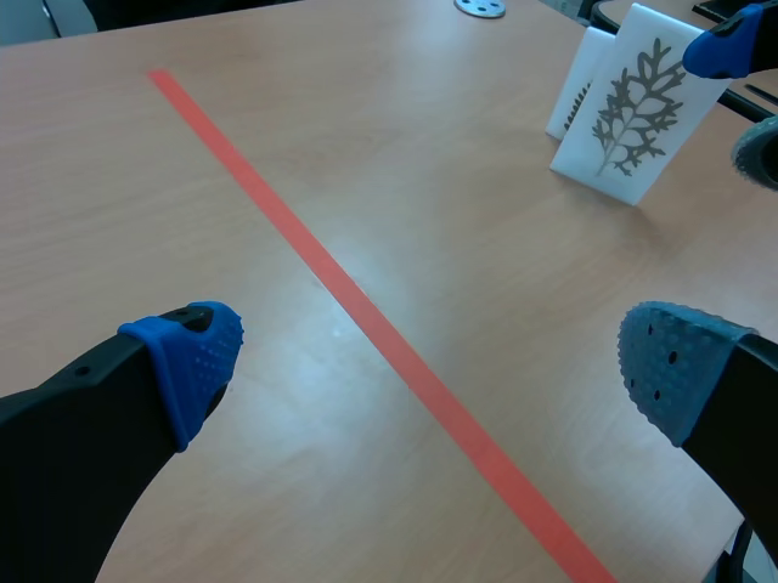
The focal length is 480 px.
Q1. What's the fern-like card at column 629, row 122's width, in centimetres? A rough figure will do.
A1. 8 cm, roughly.

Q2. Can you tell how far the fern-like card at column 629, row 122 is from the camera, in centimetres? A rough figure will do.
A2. Estimated at 40 cm.

